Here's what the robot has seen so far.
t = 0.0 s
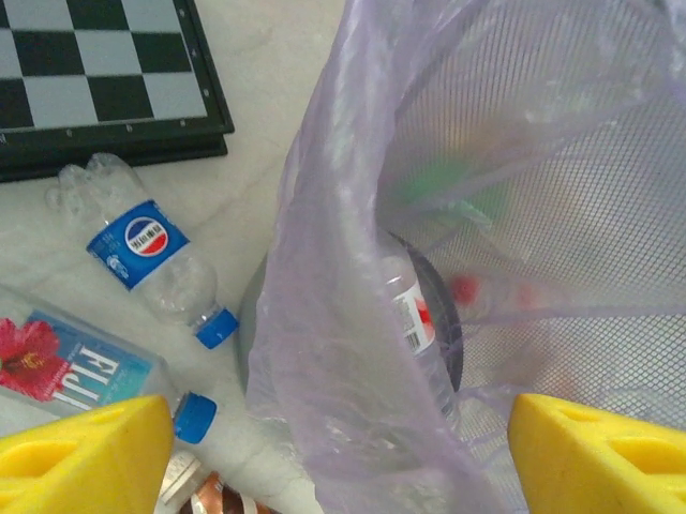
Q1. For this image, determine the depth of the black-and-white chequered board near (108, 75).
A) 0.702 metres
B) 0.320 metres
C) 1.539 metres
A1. B)

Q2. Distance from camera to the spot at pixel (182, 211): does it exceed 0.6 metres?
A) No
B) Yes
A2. A)

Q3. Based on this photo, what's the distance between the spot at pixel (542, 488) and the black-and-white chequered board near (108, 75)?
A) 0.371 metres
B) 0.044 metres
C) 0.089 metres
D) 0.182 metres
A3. A)

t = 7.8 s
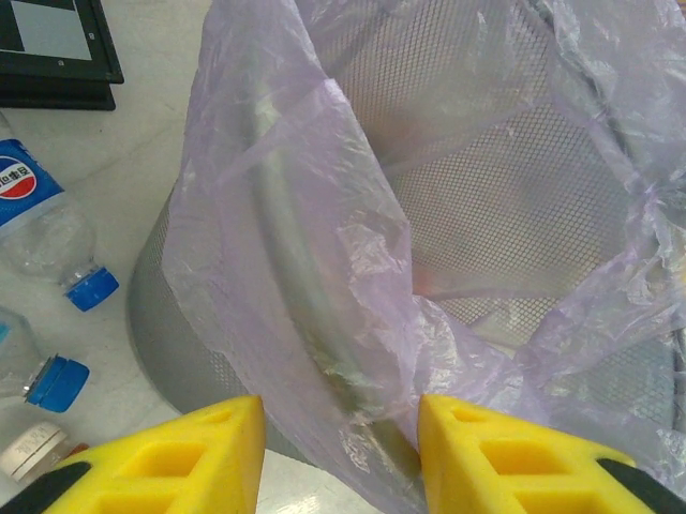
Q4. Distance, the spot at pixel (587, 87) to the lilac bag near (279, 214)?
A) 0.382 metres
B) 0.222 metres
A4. B)

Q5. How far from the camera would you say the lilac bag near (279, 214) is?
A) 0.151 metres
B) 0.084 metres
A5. B)

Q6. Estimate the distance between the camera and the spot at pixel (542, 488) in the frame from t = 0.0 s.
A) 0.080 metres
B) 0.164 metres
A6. A)

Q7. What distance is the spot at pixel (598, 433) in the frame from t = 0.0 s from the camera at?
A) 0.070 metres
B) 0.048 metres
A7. A)

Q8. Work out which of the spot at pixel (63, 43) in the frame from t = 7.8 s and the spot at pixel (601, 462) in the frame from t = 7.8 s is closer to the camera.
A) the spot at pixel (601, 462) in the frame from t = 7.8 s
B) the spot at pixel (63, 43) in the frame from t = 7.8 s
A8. A)

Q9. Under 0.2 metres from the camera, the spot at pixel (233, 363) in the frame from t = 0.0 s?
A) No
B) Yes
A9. A)

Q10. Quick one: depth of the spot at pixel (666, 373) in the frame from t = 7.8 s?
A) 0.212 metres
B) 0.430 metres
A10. A)

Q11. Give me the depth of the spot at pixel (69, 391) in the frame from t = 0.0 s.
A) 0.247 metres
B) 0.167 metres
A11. A)

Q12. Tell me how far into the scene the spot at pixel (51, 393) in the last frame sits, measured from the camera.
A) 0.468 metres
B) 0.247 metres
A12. B)

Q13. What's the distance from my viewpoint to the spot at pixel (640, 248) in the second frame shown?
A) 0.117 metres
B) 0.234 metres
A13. B)

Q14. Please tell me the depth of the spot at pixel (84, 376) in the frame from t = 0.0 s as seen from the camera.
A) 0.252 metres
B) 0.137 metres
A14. A)

